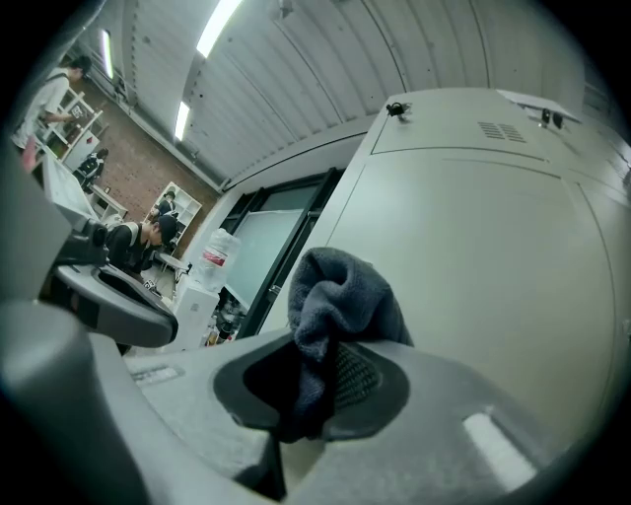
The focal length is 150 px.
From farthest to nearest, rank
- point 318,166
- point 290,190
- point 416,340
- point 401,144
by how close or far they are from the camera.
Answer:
1. point 290,190
2. point 318,166
3. point 401,144
4. point 416,340

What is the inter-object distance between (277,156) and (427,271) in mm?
2682

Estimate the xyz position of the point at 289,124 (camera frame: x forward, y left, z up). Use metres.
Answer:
(1.629, 0.361, 1.722)

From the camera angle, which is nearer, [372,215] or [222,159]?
[372,215]

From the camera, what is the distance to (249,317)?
1.168 m

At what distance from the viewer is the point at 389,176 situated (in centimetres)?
15.9

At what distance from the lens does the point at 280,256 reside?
132.4cm

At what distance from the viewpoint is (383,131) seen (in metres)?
0.222

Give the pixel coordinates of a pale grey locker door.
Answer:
[493,257]

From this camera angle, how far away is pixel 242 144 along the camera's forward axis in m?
2.268

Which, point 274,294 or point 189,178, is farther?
point 189,178

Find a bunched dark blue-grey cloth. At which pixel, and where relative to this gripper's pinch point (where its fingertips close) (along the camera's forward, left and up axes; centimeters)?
(340, 301), offset (-2.1, -2.1, 2.4)

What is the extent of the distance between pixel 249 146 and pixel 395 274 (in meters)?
3.178

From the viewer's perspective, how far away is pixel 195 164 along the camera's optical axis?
3.015 m

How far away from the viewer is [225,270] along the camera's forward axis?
112.2 cm

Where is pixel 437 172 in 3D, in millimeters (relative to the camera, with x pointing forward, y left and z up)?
(125, -133, 89)

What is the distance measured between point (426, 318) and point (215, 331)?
161.1cm

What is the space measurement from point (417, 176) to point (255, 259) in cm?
185.1

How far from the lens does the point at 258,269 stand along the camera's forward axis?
1.626 meters
